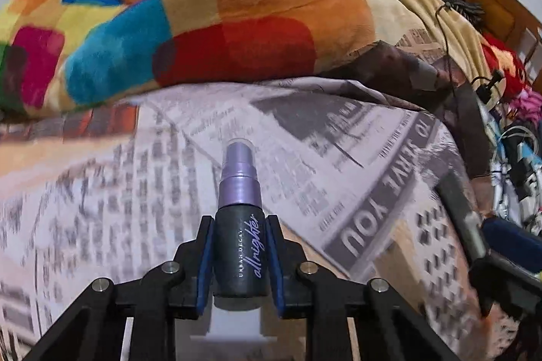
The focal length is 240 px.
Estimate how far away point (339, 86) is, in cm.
20.1
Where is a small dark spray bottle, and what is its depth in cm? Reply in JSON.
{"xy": [239, 265], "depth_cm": 9.0}
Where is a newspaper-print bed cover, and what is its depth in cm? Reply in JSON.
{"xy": [52, 205], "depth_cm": 12.6}
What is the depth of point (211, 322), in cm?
9.7
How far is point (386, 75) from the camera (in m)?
0.200
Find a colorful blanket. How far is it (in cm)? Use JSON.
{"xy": [65, 39], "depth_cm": 23.8}
